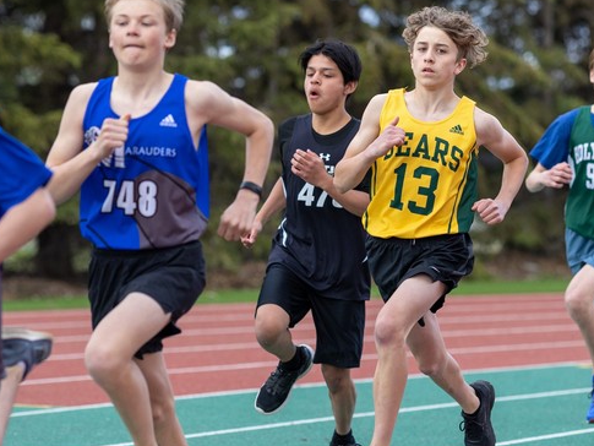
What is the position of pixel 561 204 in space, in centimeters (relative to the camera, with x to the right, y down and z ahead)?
(658, -47, 6315)

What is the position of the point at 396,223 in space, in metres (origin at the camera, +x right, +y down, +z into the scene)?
(0.46, 0.00, 11.84)

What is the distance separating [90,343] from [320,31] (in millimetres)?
48275

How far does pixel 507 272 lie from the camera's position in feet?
191

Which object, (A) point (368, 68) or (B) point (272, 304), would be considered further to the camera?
(A) point (368, 68)

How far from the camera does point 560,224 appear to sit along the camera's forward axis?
61.1 m

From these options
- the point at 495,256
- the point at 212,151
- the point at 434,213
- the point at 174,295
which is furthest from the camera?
the point at 495,256

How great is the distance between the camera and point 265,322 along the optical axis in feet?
42.4

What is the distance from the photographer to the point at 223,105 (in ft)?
31.1

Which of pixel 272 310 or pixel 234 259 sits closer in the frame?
pixel 272 310

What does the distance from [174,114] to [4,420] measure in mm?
1629

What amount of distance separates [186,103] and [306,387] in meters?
12.0

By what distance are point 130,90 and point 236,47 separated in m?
38.8

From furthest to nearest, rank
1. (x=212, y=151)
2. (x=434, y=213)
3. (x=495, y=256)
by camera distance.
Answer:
(x=495, y=256) > (x=212, y=151) > (x=434, y=213)

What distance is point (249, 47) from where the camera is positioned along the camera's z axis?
48668 millimetres

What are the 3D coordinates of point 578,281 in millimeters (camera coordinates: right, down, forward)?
(1618, 334, 14578)

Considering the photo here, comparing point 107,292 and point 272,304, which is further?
point 272,304

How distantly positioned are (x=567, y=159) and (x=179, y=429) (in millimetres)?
6218

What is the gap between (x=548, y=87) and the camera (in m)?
58.5

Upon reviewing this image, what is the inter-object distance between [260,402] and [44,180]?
246 inches

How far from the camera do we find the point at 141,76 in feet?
30.9

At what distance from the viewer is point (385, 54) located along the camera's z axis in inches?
2124

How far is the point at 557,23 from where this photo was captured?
65.5 metres
